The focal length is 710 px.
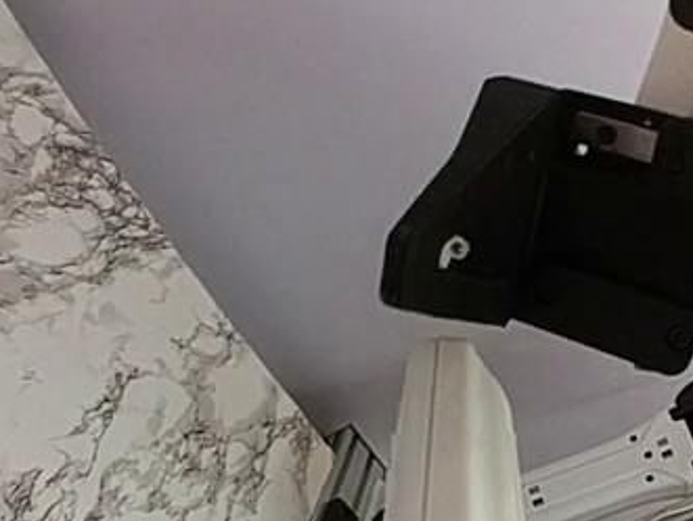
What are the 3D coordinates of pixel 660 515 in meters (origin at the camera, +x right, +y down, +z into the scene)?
(0.356, 0.287, 0.710)

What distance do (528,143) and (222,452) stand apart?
0.472m

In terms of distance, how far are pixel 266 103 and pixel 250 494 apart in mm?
359

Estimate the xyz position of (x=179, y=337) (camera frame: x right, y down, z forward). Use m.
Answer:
(-0.148, 0.065, 0.612)

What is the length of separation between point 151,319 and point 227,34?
0.276m

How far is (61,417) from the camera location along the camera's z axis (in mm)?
455

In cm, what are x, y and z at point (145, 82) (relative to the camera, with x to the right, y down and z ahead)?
(-20.4, -18.2, 68.6)

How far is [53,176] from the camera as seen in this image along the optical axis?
0.581 meters

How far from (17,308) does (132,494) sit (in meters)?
0.156

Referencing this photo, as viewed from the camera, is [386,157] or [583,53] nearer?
[583,53]

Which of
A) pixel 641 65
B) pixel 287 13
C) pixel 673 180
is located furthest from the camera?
pixel 287 13

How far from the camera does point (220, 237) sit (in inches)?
28.36

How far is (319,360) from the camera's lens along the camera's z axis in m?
0.743

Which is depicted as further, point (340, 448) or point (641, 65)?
point (340, 448)

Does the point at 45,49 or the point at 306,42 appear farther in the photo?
the point at 45,49

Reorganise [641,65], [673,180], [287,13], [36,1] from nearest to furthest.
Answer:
[673,180] < [641,65] < [287,13] < [36,1]

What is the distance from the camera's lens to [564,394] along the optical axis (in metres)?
0.710

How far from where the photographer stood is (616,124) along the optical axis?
0.586ft

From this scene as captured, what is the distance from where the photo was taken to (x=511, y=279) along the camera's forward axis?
0.184 meters

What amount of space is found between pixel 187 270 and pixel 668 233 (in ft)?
1.839

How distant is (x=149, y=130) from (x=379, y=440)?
413 mm

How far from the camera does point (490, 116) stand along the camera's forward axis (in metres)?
0.163

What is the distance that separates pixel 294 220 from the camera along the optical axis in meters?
0.699
